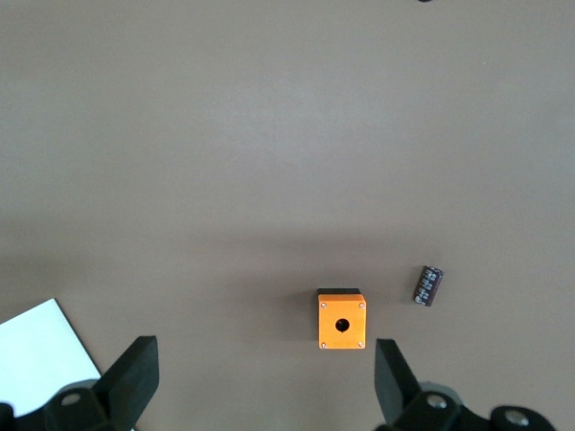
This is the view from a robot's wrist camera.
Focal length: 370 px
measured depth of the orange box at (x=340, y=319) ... 58.5 centimeters
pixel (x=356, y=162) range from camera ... 60.5 centimeters
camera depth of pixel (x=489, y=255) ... 62.0 centimeters
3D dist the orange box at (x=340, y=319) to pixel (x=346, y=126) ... 30.8 centimeters
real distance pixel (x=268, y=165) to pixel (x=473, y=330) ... 45.6 centimeters
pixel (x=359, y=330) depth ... 58.1 centimeters
